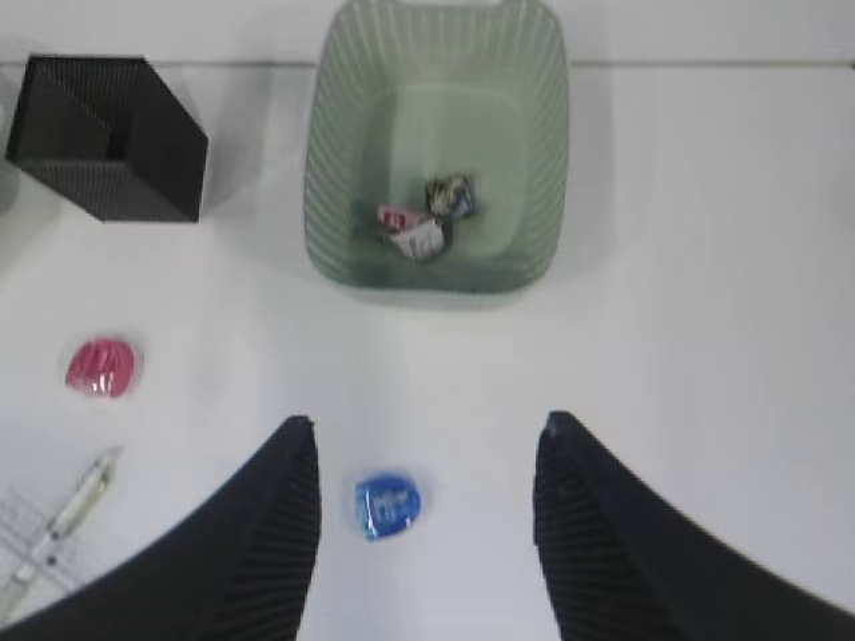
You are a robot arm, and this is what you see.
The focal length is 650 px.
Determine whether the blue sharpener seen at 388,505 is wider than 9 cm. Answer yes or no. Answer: No
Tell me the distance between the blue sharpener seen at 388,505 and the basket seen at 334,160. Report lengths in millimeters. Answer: Approximately 229 mm
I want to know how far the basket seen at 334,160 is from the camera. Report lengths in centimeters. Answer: Approximately 44.8 cm
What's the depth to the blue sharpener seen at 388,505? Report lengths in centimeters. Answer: Approximately 40.9 cm
